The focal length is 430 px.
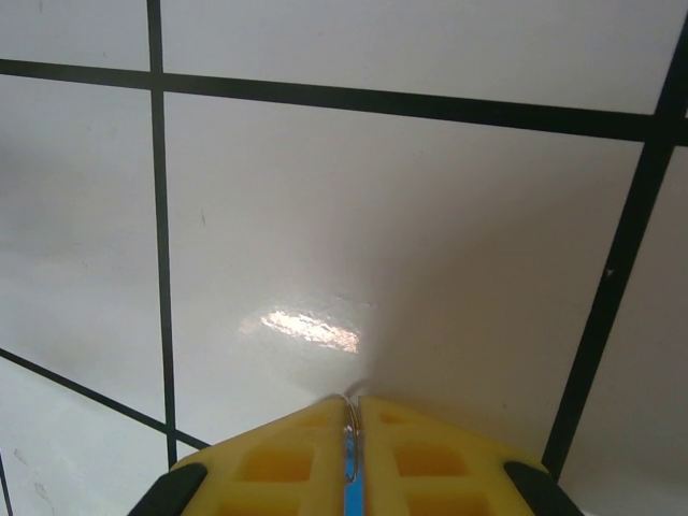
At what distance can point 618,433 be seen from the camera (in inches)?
3.04

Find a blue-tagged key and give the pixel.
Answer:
(352,473)

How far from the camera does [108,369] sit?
134mm

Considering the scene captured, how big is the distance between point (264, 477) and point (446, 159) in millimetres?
64

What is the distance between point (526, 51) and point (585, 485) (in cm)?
8.1

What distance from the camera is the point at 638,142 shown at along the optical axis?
0.064 meters

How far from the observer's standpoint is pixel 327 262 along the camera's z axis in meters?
0.092

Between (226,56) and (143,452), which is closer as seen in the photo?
(226,56)

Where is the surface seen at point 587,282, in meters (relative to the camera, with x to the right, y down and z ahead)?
(0.042, 0.003, 0.072)

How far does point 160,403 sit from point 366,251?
86mm

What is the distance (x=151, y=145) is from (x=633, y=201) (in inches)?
3.99

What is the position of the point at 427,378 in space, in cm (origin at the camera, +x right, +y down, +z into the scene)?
(1.8, 2.5, 9.0)

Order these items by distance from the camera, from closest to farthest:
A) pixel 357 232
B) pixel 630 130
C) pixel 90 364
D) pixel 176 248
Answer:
1. pixel 630 130
2. pixel 357 232
3. pixel 176 248
4. pixel 90 364

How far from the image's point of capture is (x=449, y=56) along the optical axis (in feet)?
0.234

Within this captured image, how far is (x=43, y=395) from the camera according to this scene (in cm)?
15.4

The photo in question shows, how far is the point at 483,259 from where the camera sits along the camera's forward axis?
0.257 ft

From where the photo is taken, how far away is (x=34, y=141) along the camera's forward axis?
4.68 inches
